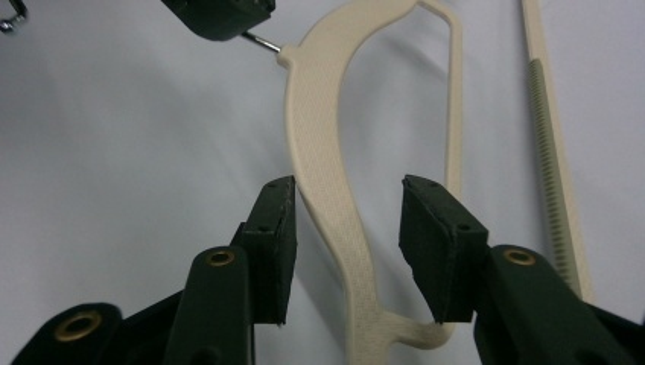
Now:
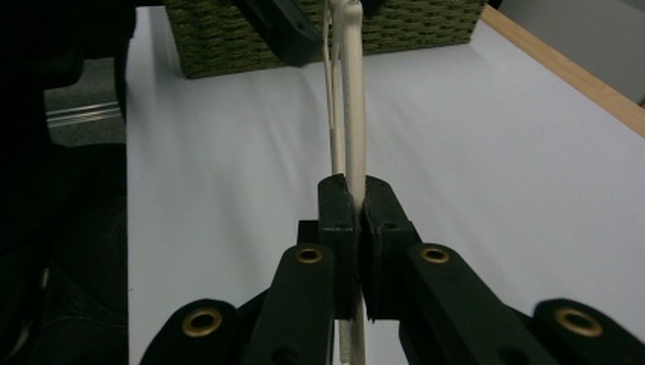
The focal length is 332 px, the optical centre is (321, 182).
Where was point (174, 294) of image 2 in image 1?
out of view
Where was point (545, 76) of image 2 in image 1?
out of view
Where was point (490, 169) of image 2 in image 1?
[498, 60]
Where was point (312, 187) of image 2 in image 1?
[211, 150]
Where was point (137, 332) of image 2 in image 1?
out of view
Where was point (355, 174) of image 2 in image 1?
moved
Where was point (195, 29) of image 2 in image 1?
out of view
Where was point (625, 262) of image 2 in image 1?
out of view
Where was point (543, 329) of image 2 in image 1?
on the gripper
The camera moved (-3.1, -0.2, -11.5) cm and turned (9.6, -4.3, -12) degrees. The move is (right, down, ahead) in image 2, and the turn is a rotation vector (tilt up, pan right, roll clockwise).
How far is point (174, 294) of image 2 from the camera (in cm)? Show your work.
In image 1: out of view, so can't triangulate
Depth ~ 21.0 cm
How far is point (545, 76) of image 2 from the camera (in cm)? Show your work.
In image 1: out of view, so can't triangulate
Depth ~ 41.0 cm
